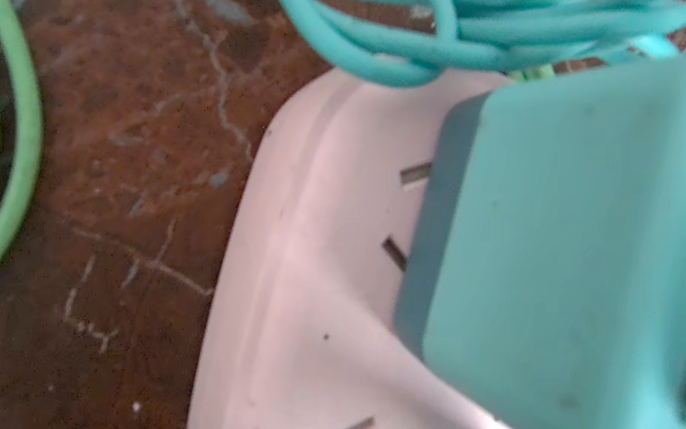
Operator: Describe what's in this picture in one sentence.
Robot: A teal block-shaped plug sits on a pale pinkish power strip, with teal and green cables around it on a dark reddish-brown marbled surface.
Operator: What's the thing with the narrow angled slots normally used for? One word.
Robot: Power
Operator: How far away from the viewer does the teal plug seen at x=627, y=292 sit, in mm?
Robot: ~44 millimeters
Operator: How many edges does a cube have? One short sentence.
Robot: A cube has 12 edges.
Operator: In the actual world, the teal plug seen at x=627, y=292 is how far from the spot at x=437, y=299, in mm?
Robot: ~30 millimeters
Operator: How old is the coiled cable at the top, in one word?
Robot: Unknown
